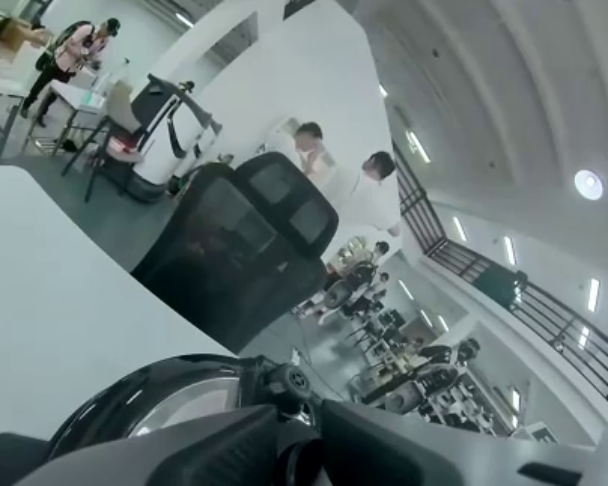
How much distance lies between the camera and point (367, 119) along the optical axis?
150.56 inches

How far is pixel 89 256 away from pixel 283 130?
3715 millimetres

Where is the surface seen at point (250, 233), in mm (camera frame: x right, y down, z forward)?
(-175, -32, 746)

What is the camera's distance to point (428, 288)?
5406mm

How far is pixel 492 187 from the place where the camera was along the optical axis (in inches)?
213.42

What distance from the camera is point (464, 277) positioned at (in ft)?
17.14

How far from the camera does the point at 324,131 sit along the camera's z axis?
3727mm

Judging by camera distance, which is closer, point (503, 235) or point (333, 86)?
point (333, 86)

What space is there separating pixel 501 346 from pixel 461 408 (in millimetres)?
1718

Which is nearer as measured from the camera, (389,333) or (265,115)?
(265,115)

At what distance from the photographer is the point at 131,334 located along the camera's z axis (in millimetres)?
320

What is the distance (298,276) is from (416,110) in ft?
22.67

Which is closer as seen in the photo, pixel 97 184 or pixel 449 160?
pixel 97 184

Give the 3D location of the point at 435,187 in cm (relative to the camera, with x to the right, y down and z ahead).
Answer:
(367.0, -167.4, 601.9)

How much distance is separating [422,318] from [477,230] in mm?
3034

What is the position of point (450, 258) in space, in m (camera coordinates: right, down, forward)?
(4.114, 0.287, 5.812)

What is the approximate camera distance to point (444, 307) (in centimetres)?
491.5

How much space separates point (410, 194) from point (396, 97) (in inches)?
107.82

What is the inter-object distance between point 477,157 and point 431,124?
155.8 centimetres

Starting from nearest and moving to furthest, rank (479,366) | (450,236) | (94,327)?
(94,327), (479,366), (450,236)

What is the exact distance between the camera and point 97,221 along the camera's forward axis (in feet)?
4.88

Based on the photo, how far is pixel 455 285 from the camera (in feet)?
17.14

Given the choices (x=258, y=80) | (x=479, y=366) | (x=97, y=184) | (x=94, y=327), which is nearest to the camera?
(x=94, y=327)
